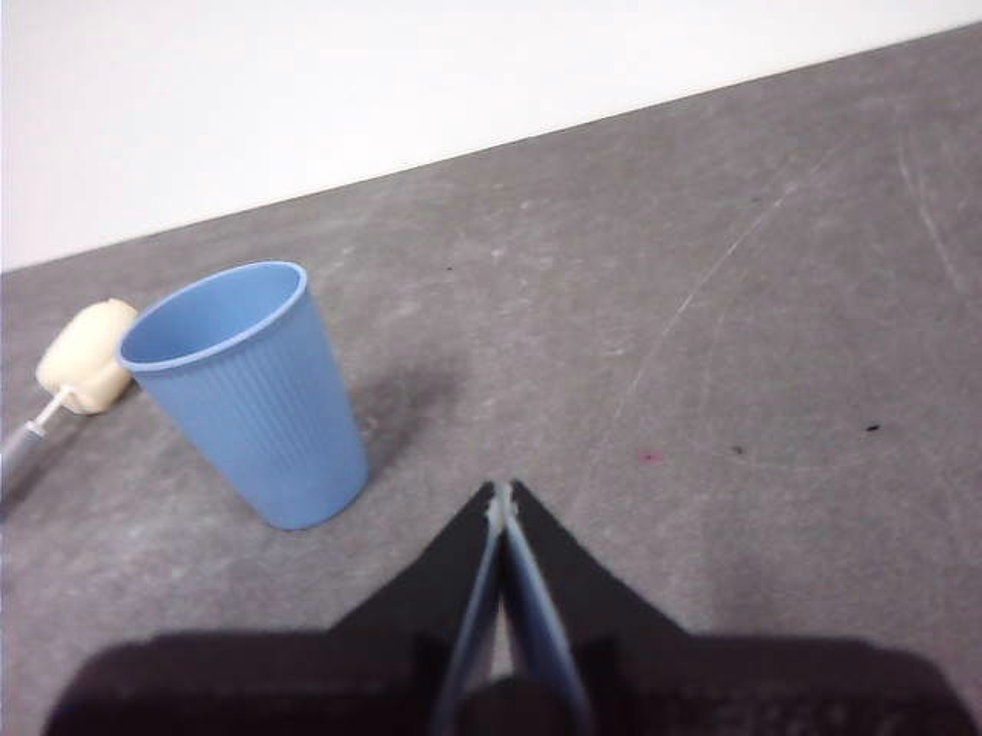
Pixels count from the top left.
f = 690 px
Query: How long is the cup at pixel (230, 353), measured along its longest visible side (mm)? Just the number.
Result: 120
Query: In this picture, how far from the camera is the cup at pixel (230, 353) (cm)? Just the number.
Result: 26.3
